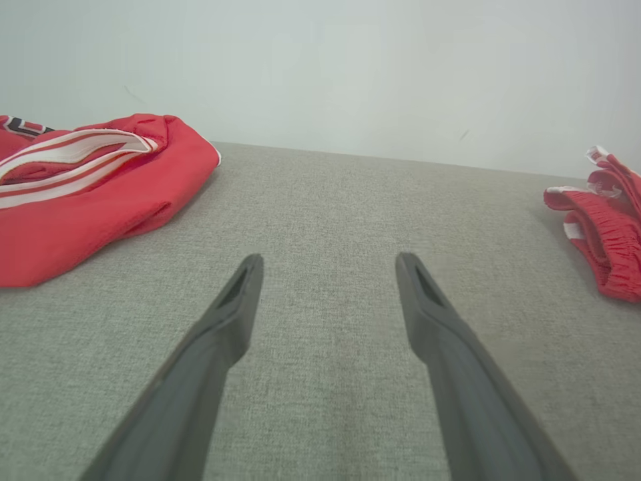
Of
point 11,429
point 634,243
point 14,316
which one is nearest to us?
point 11,429

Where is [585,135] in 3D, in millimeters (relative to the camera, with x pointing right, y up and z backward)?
(490, 194, -585)

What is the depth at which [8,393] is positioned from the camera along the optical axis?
0.152 metres

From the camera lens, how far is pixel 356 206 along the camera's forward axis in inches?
11.93

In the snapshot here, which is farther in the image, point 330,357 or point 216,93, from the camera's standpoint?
point 216,93

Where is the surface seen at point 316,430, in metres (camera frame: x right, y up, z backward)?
(-0.002, -0.091, -0.150)

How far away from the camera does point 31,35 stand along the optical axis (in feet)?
1.733

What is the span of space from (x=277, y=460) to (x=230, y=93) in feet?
1.879

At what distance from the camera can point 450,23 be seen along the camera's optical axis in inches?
19.90

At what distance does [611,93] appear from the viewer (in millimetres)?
545

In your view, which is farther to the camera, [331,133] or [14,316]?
[331,133]

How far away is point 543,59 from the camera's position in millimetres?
525

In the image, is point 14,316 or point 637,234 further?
point 637,234

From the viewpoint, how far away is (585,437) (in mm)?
155

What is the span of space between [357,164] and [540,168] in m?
0.443

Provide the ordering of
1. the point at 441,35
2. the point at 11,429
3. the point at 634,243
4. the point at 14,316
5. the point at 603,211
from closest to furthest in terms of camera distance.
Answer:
the point at 11,429
the point at 14,316
the point at 634,243
the point at 603,211
the point at 441,35

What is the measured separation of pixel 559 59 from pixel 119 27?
0.716m

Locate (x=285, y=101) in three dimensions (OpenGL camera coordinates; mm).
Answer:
(-60, 241, -575)

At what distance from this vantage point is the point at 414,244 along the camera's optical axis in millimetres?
261

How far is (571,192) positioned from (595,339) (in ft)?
0.468

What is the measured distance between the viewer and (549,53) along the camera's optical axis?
1.701ft

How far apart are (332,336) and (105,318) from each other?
0.441ft

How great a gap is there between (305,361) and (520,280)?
0.173m
